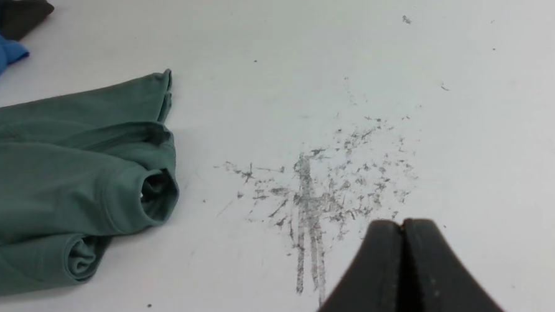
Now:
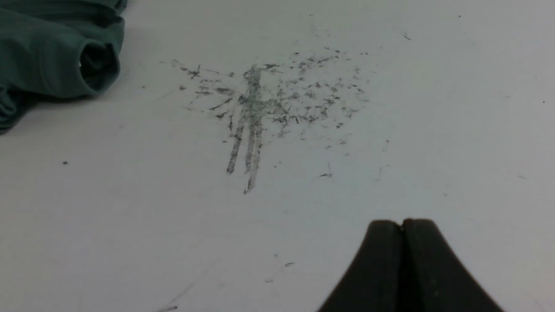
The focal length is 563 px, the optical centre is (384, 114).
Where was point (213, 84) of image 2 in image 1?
[267, 184]
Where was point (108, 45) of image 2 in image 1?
[163, 169]
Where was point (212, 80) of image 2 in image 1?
[265, 180]
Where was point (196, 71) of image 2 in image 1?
[249, 171]
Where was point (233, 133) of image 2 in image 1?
[295, 242]
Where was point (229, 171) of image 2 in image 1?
[299, 291]
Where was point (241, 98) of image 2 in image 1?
[296, 197]
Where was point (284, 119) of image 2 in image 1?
[340, 216]
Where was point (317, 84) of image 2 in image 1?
[365, 166]
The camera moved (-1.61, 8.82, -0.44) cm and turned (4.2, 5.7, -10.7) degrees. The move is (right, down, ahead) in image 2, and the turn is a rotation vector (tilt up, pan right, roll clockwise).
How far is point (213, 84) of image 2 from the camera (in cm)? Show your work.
In image 1: (267, 184)
Lens distortion: small
With the camera's turn undone = (267, 184) rotated by (-4.2, -5.7, 10.7) degrees = (190, 199)
Parallax in y = 199 − 84 = 115 px
Pixels from centre = 199 − 114 = 85 px
Depth = (focal length × move down − pixels from centre × move ahead) ÷ parallax = (563 × 8.82 − 85 × (-0.44)) ÷ 115 = (4965.66 − (-37.4)) ÷ 115 = 5003.06 ÷ 115 = 43.5 cm
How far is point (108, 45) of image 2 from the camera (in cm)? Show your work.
In image 1: (163, 169)
Lens distortion: small
With the camera's turn undone = (163, 169) rotated by (-4.2, -5.7, 10.7) degrees = (83, 164)
Parallax in y = 164 − 45 = 119 px
Pixels from centre = 164 − 114 = 50 px
Depth = (focal length × move down − pixels from centre × move ahead) ÷ parallax = (563 × 8.82 − 50 × (-0.44)) ÷ 119 = (4965.66 − (-22)) ÷ 119 = 4987.66 ÷ 119 = 41.9 cm
